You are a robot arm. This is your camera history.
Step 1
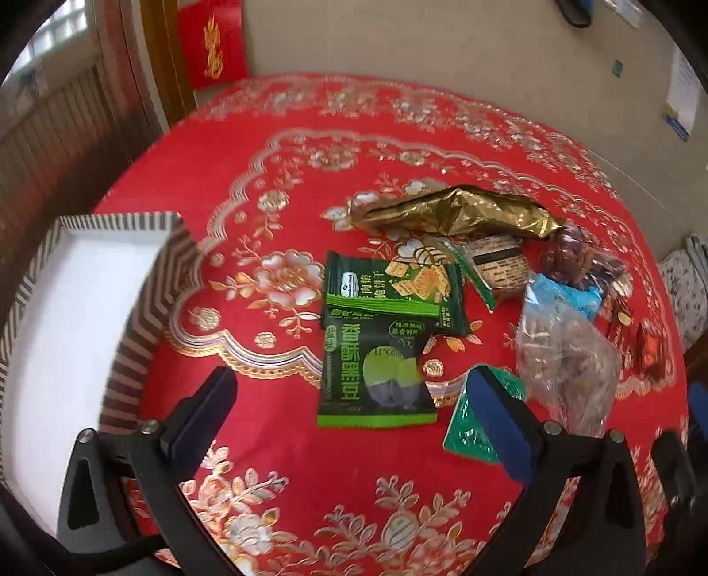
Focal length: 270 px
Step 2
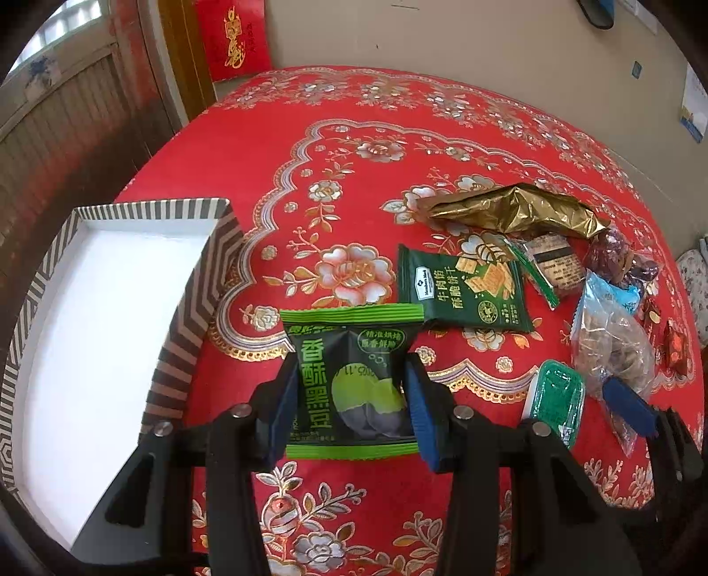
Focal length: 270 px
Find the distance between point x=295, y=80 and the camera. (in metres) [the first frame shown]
0.414
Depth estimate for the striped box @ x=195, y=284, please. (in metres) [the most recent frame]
0.127
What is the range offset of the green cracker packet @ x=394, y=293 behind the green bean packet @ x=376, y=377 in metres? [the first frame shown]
0.030
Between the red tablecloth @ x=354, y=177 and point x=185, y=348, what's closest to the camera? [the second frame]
point x=185, y=348
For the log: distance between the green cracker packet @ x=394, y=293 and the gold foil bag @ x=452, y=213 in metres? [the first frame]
0.082
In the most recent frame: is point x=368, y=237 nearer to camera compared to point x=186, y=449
no
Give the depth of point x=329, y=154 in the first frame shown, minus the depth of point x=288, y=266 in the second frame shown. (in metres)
0.086
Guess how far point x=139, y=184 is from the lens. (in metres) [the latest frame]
0.231
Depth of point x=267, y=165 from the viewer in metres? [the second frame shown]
0.229
